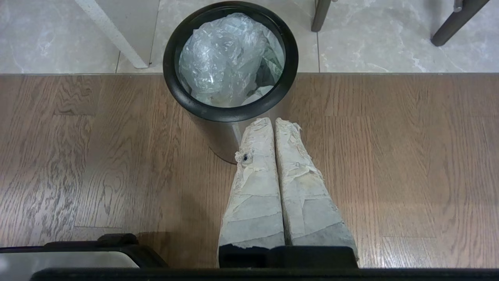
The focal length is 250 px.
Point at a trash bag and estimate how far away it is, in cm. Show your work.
Location: (232, 54)
Edge pixels: (206, 22), (249, 93)
Span in the image = sqrt((249 - 206)**2 + (93 - 22)**2) = 83 px
Real span ~ 13.3 cm
Distance = focal length * real span / span in the image = 250 * 13.3 / 83 = 40.1 cm
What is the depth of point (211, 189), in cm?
66.2
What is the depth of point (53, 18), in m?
0.85
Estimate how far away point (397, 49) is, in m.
0.74
